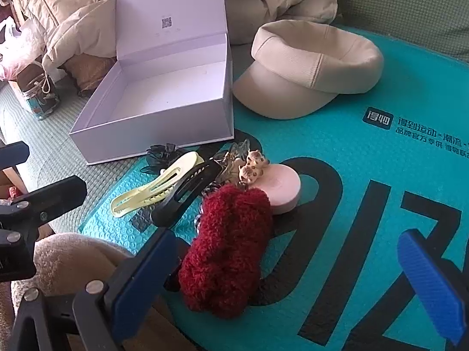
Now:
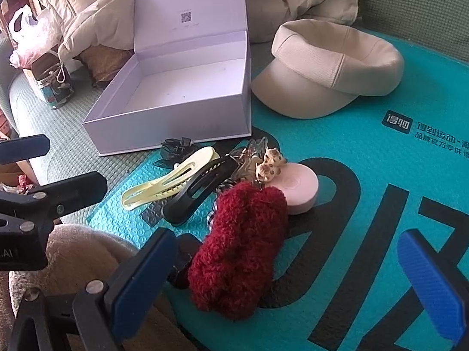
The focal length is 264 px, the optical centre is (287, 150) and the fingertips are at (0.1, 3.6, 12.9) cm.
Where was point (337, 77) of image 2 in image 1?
[316, 77]
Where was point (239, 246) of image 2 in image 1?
[226, 247]
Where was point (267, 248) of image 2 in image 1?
[254, 248]
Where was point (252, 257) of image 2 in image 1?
[239, 257]
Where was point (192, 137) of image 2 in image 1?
[176, 142]
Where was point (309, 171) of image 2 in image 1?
[291, 171]
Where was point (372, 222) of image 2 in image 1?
[355, 218]
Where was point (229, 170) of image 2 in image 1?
[214, 174]
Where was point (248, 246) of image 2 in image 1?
[234, 247]
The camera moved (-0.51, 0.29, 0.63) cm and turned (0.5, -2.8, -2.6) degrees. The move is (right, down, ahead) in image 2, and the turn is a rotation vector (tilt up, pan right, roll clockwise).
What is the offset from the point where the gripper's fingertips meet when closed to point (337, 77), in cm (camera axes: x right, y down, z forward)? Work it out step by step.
In image 1: (316, 77)
Lens distortion: small
Corrected for the turn = (316, 77) rotated by (-0.5, 2.8, 2.6) degrees = (332, 81)
Shift in x = 332 − 337 = -5 px, too small to triangulate
Depth ≈ 30.1 cm
Right of the camera ≈ 5.9 cm
Down from the camera ≈ -8.7 cm
From the fingertips = (right, down, depth) − fingertips = (5.9, -8.7, 30.1) − (0.1, 3.6, 12.9) = (5.8, -12.3, 17.2) cm
Between the fingers? no
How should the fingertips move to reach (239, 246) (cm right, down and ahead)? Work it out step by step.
In image 1: (226, 247)
Lens distortion: small
Corrected for the turn = (226, 247) rotated by (-0.5, 2.8, 2.6) degrees = (235, 246)
Shift in x = 235 − 239 = -4 px, too small to triangulate
Depth ≈ 16.4 cm
Right of the camera ≈ -3.2 cm
Down from the camera ≈ 6.3 cm
From the fingertips = (right, down, depth) − fingertips = (-3.2, 6.3, 16.4) − (0.1, 3.6, 12.9) = (-3.3, 2.7, 3.5) cm
Between the fingers? no
